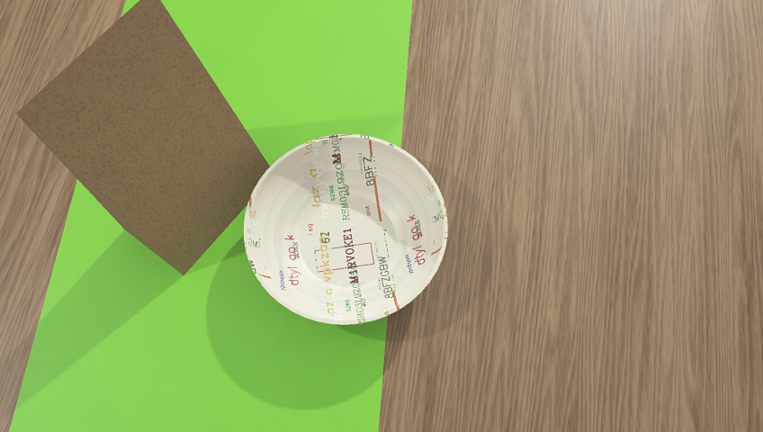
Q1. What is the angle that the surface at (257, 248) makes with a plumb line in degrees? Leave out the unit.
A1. 35

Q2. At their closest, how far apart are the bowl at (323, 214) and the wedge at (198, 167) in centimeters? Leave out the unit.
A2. 2.5

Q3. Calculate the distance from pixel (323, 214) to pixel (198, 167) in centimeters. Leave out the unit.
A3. 11.7

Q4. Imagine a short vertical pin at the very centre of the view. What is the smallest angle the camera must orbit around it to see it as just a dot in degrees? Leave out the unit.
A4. 22

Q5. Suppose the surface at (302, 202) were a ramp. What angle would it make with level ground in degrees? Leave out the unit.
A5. 30

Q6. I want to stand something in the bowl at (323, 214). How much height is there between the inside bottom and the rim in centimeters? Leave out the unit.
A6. 3.9

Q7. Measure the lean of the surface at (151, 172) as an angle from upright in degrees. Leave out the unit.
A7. 20

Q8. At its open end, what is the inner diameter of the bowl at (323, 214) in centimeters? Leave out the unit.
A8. 16.3

